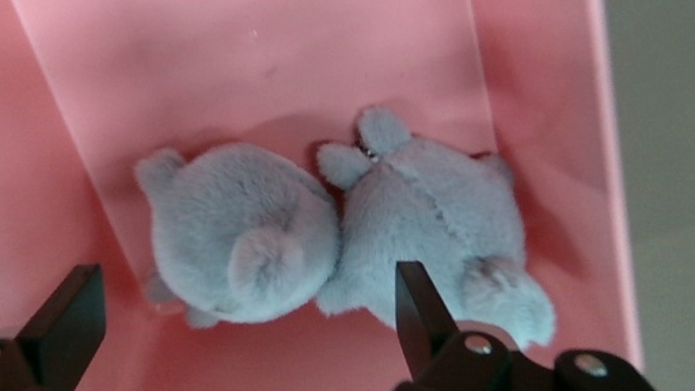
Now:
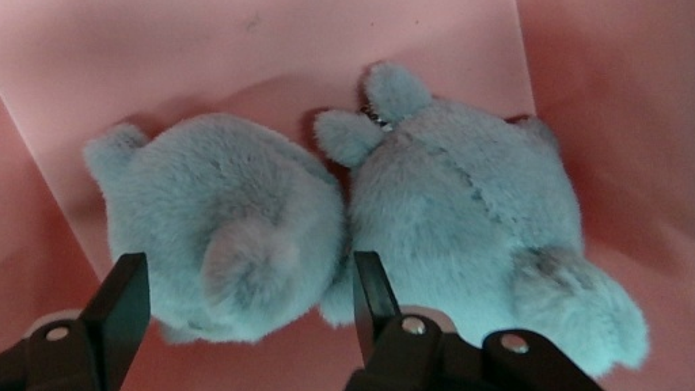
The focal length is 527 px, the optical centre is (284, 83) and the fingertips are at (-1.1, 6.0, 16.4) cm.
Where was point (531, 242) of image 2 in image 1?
[479, 252]
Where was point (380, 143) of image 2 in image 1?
[368, 171]
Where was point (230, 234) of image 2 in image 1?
[251, 237]
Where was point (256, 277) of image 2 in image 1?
[271, 269]
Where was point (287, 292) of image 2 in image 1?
[293, 283]
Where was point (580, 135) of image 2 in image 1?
[526, 170]
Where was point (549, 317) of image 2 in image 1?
[485, 306]
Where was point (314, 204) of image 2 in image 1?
[315, 217]
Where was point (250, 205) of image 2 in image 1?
[266, 216]
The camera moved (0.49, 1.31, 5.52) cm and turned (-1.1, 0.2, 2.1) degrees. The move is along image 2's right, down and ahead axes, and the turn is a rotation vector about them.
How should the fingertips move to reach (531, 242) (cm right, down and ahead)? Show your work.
In image 1: (479, 252)
Lens distortion: small
Without the rotation = (479, 252) rotated by (1.1, -0.2, -2.1) degrees = (482, 234)
Disparity in x = 482 − 531 = -49 px
Pixels from centre = 482 − 284 = 198 px
Depth = (focal length × move right − pixels from centre × move ahead) ÷ disparity = (527 × 0.49 − 198 × 5.52) ÷ (-49) = (258.23 − 1092.96) ÷ (-49) = -834.73 ÷ (-49) = 17.0 cm
Right of the camera ≈ 8.1 cm
Down from the camera ≈ 5.2 cm
Offset = (right, down, depth) − fingertips = (8.1, 5.2, 17.0) − (-1.1, 6.0, 16.4) = (9.2, -0.8, 0.6) cm
Between the fingers? no
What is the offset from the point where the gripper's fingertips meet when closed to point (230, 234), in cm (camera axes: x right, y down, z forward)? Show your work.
In image 1: (251, 237)
Lens distortion: small
Without the rotation = (251, 237) rotated by (1.1, -0.2, -2.1) degrees = (255, 227)
Disparity in x = 255 − 230 = 25 px
Pixels from centre = 255 − 284 = -29 px
Depth = (focal length × move right − pixels from centre × move ahead) ÷ disparity = (527 × 0.49 − (-29) × 5.52) ÷ 25 = (258.23 − (-160.08)) ÷ 25 = 418.31 ÷ 25 = 16.7 cm
Right of the camera = (x − centre x) × depth ÷ focal length = (230 − 284) × 16.7 ÷ 527 = -1.7 cm
Down from the camera = (y − centre y) × depth ÷ focal length = (234 − 83) × 16.7 ÷ 527 = 4.8 cm
Offset = (right, down, depth) − fingertips = (-1.7, 4.8, 16.7) − (-1.1, 6.0, 16.4) = (-0.6, -1.2, 0.3) cm
Between the fingers? maybe
